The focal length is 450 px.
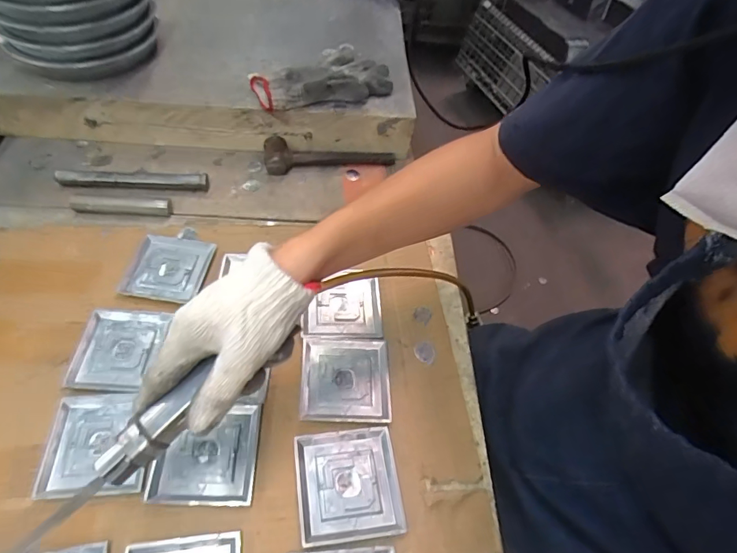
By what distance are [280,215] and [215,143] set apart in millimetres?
159

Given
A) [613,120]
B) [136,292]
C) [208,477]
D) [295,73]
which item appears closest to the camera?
[613,120]

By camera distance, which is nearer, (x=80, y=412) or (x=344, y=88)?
(x=80, y=412)

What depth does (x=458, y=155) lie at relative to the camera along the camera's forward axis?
40.7 cm

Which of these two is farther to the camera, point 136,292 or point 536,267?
point 536,267

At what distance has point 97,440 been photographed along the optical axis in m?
0.393

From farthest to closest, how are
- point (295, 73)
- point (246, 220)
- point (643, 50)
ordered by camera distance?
point (295, 73), point (246, 220), point (643, 50)

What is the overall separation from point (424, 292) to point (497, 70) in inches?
58.80

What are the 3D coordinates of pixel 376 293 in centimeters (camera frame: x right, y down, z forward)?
(0.7, 2.0, 51.3)

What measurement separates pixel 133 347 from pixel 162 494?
0.152 meters

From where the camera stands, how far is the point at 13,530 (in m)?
0.348

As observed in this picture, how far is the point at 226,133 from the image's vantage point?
2.004 feet

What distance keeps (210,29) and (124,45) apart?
222mm

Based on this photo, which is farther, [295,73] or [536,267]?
[536,267]

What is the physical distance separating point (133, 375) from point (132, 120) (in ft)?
1.257

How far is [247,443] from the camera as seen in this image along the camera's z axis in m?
0.407

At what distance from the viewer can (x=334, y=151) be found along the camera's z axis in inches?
25.55

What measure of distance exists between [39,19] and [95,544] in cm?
63.4

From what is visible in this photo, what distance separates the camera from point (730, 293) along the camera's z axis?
276 millimetres

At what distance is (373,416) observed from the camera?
0.436 meters

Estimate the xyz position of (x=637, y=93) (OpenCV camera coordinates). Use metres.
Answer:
(0.171, -0.117, 0.299)

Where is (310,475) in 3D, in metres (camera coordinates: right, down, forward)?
(-0.054, 0.179, 0.399)

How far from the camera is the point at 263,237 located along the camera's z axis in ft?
1.821
